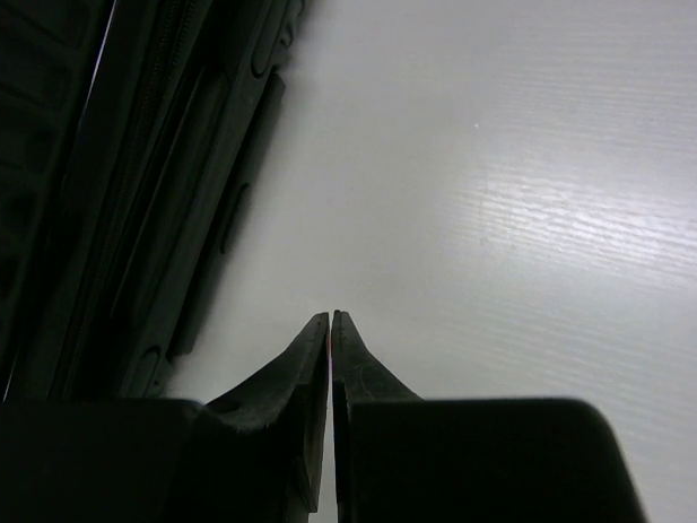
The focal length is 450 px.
**Estimate, in the real 3D scene, the distance from point <434, 273> to point <400, 51>. Round it.**
13 centimeters.

**How far do you reckon point <594, 373> is from point <418, 92>? Round it.**
17 centimeters.

**Report the depth value at point <434, 273>. Round it.**
23 centimeters.

**How far from point <327, 297> is point <25, 259>? Round it.**
14 centimeters.

**How far off is point <400, 51> from whoever took this picture? Round it.**
25 centimeters.

